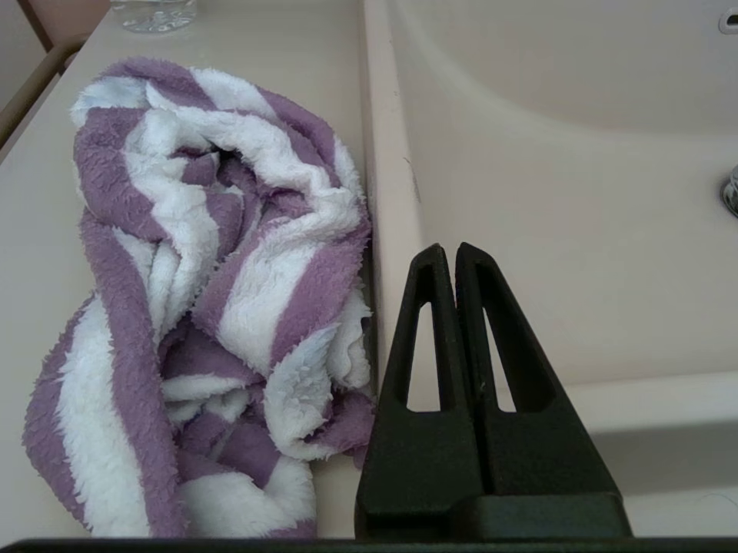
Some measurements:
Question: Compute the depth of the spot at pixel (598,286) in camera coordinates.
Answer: Around 31.5 cm

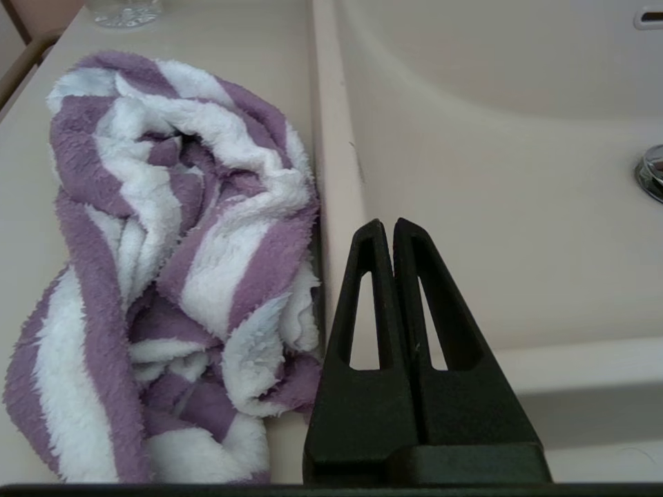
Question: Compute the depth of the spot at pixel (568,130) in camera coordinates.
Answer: Around 41.6 cm

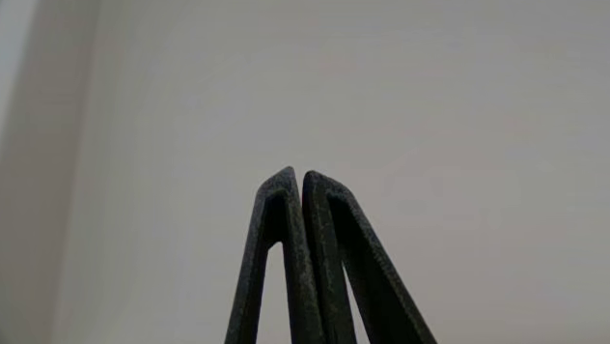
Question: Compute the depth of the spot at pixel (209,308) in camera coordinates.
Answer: Around 20.9 cm

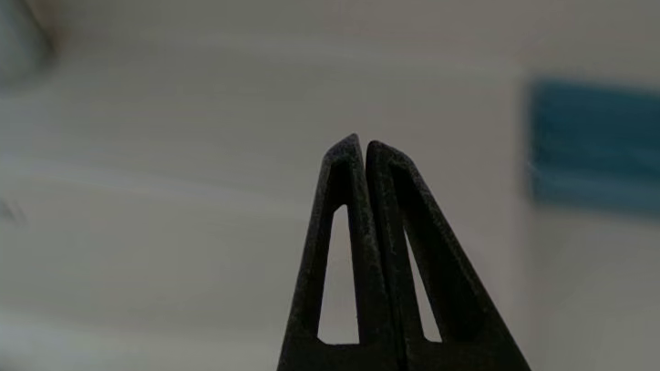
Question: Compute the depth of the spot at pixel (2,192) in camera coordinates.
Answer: Around 37.2 cm

